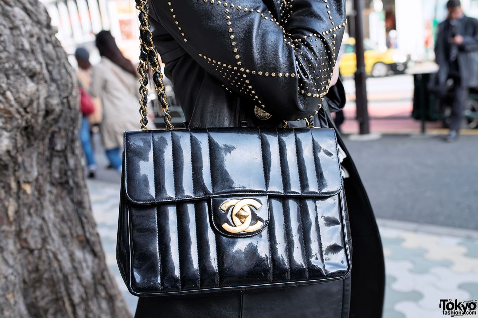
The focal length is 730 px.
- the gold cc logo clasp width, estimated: 59 mm
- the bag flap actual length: 297 mm
